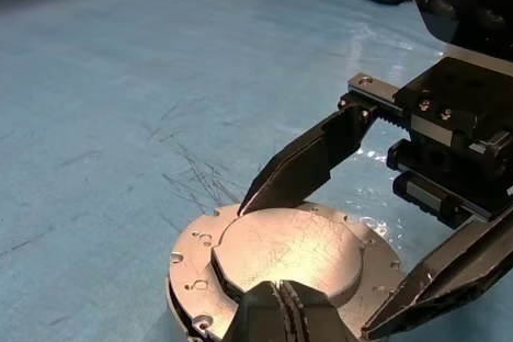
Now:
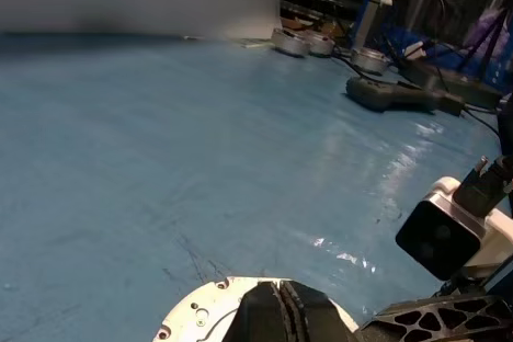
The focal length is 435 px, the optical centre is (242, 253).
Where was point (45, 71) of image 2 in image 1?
[42, 16]
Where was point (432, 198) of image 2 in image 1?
moved
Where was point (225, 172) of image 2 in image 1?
[224, 85]
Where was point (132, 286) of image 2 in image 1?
[134, 192]
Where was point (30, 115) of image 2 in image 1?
[31, 58]
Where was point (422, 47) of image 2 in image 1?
out of view
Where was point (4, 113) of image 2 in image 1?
[7, 59]
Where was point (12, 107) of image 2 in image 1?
[14, 53]
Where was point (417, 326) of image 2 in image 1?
moved
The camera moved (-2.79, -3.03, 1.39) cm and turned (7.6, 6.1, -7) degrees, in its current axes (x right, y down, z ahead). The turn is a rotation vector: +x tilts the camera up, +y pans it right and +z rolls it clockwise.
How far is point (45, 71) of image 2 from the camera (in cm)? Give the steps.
Match in image 1: (42, 16)
Lens distortion: too large to triangulate
Depth ≈ 47.3 cm
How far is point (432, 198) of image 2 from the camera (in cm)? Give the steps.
Match in image 1: it moved, so can't triangulate
Depth ≈ 21.7 cm
